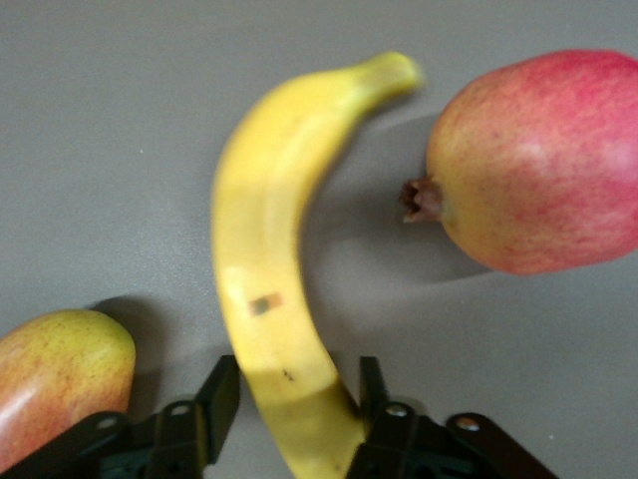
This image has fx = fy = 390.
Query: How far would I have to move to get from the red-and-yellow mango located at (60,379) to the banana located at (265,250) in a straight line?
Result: 0.085 m.
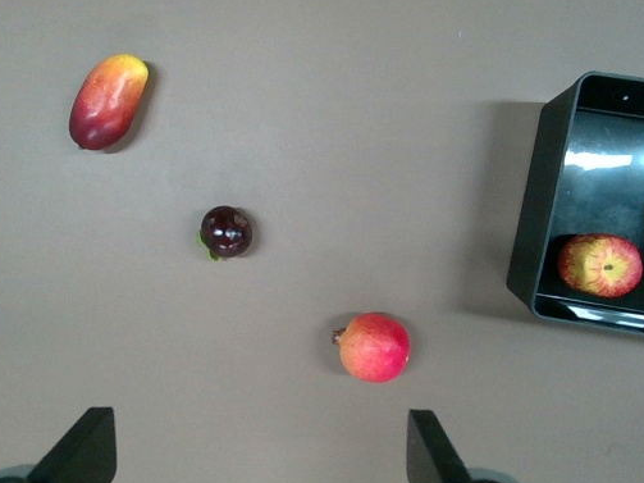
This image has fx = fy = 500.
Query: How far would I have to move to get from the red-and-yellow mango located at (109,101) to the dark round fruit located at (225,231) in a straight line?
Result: 0.196 m.
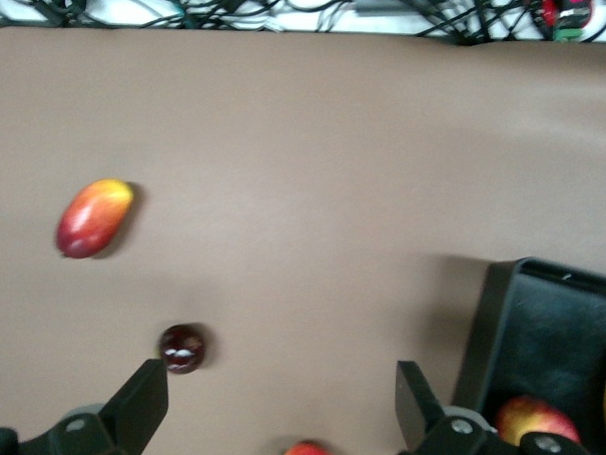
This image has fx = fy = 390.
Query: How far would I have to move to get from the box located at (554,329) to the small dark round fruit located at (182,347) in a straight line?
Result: 0.439 m.
